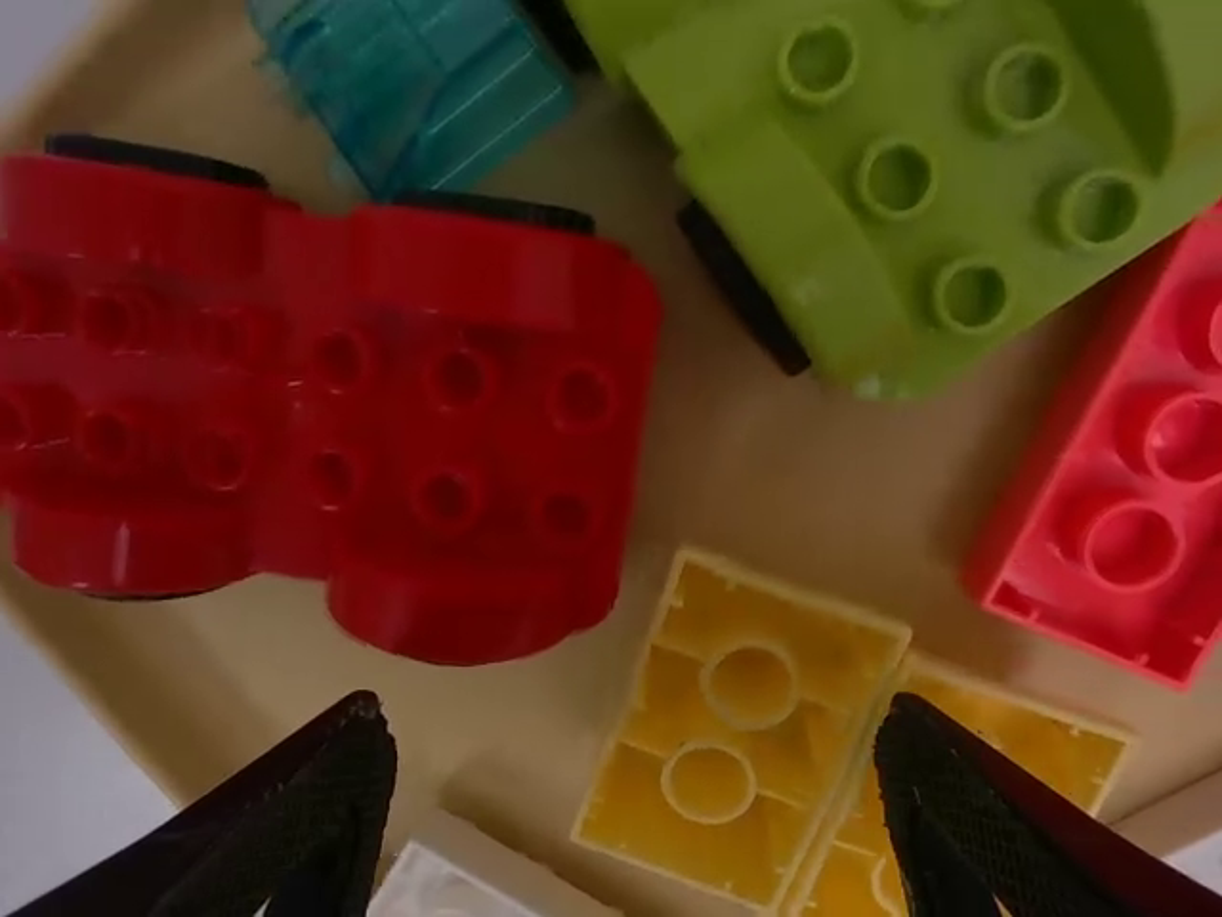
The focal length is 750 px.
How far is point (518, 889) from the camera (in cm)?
12.9
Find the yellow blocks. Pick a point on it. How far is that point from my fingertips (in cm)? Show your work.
Where the fingertips would meet: pixel (631, 736), depth: about 9.5 cm
Yellow blocks: pixel (736, 736), depth: about 10.4 cm
Forward = object depth - fingertip depth = 10.4 - 9.5 = 0.9 cm
Right of the fingertips: about 1.5 cm
Down from the fingertips: about 0.4 cm
Total distance = sqrt(forward^2 + right^2 + down^2) = sqrt(0.9^2 + 1.5^2 + 0.4^2) = 1.8 cm
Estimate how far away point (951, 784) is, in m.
0.074
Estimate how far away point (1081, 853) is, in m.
0.057
